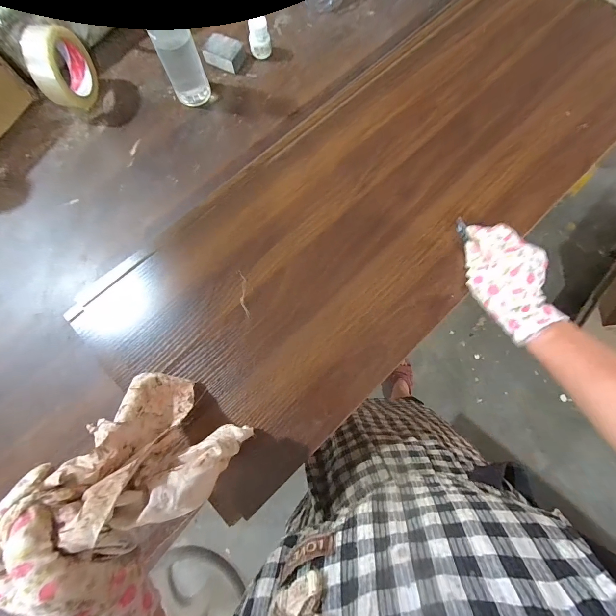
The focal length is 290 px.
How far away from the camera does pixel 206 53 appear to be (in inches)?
21.50

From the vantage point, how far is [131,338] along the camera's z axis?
36.9cm

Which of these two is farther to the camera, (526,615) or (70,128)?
(70,128)

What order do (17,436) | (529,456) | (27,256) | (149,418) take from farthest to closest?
(529,456) > (27,256) > (17,436) > (149,418)

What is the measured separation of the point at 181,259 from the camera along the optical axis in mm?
392

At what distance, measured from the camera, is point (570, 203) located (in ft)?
4.466

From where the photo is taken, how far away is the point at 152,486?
0.779 ft

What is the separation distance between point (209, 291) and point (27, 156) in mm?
436

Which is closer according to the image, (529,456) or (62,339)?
(62,339)

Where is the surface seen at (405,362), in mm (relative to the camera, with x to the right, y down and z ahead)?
(407, 227, 1215)

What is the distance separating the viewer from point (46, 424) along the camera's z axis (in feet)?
1.364

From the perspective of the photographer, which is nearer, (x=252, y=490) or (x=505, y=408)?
(x=252, y=490)

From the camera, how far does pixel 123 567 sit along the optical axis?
0.771 ft

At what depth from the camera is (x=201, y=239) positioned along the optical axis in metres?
0.401

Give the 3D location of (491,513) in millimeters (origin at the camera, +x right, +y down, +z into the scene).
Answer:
(130, 145, 207)

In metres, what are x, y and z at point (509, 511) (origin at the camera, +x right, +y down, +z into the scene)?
(0.144, 0.145, 0.208)

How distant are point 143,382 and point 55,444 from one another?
0.228 meters

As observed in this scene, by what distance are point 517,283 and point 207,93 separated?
59.9cm

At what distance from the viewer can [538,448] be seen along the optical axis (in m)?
1.119

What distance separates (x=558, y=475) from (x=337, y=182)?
1357mm

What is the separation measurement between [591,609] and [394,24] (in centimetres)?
81.5

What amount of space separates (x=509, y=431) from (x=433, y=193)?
1169 mm

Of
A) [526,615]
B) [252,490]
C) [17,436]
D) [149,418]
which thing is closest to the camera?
[526,615]
